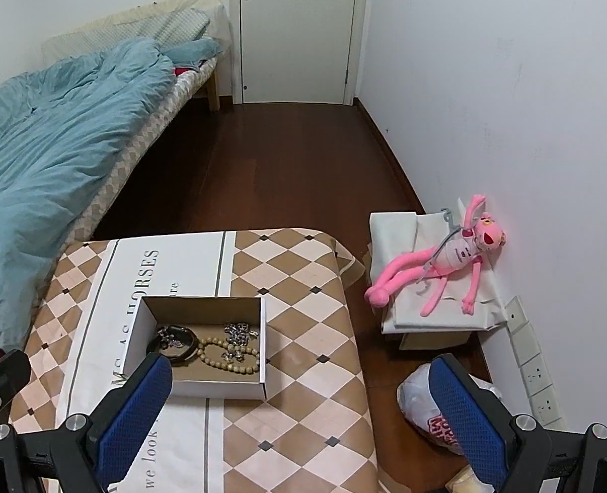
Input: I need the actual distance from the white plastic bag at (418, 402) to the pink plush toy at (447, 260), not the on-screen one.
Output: 39.5 cm.
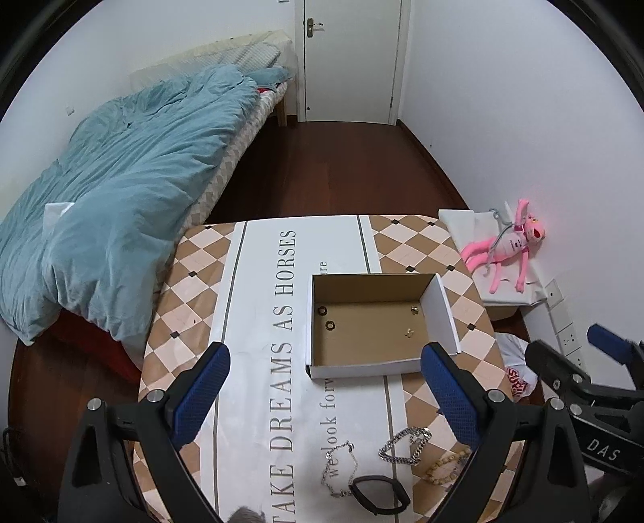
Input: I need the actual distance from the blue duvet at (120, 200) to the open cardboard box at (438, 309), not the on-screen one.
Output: 53.1 cm.
